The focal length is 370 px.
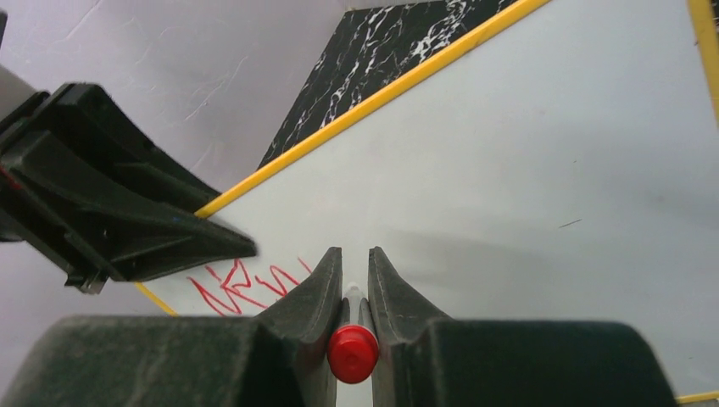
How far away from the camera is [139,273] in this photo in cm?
21.9

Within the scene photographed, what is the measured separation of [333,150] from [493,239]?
0.313ft

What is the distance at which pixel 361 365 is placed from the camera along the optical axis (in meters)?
0.083

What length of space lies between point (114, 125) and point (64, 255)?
7.6 centimetres

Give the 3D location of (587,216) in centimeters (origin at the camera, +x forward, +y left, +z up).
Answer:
(17.6, -10.9, -0.5)

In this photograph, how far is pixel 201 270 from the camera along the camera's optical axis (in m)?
0.249

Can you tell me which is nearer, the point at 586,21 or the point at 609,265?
the point at 586,21

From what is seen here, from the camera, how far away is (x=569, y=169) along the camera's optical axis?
0.546 feet

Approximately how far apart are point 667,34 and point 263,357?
0.173 meters

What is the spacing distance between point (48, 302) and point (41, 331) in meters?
0.051

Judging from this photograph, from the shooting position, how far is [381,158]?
0.605 feet

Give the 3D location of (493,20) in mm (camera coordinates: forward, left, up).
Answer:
(145, -53, 74)

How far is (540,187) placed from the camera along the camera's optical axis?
0.569ft

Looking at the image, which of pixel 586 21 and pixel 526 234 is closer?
pixel 586 21

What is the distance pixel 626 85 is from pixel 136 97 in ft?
2.112

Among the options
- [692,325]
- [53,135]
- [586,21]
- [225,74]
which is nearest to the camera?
[586,21]

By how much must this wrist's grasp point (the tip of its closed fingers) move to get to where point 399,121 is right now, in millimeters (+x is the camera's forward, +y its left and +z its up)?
(24, -20, 59)

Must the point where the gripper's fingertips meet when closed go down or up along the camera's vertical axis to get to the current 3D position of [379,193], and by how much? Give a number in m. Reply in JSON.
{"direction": "up", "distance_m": 0.026}

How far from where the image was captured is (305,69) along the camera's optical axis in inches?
29.49

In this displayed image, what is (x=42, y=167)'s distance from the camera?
162mm

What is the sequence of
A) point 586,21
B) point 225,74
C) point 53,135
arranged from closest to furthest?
point 586,21
point 53,135
point 225,74

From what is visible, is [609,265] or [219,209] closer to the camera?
[609,265]

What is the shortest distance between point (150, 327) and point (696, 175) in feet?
0.676

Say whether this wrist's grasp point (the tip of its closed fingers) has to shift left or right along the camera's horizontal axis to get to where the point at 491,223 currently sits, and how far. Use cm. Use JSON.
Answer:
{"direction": "right", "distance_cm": 6.9}

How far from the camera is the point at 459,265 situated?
0.208 metres

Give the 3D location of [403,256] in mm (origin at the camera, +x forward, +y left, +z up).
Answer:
(213, -25, -28)

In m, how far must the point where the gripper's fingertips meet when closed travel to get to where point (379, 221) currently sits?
0.057
